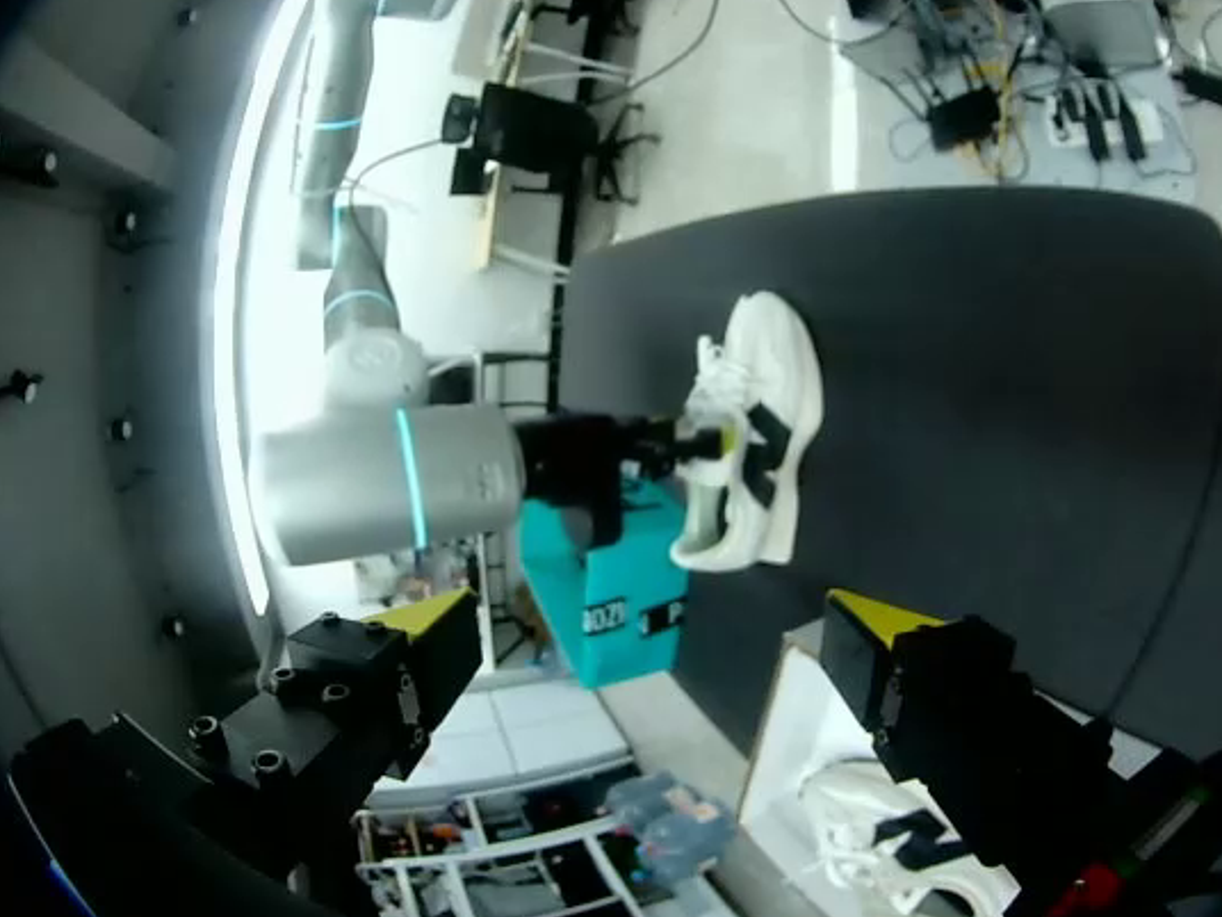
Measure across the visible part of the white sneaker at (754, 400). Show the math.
Actual size ≈ 27.2 cm
Edges: (737, 568), (765, 293)
Size in pixels = √((765 - 737)² + (568 - 293)²) = 276 px
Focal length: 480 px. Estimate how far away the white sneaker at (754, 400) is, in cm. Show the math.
Depth = focal length × actual size / size in pixels = 480 × 27.2 / 276 = 47.3 cm
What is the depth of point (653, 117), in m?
2.250
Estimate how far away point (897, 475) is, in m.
0.375
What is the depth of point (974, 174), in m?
0.805
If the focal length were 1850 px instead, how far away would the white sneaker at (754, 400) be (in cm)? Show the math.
Depth = focal length × actual size / size in pixels = 1850 × 27.2 / 276 = 182.3 cm
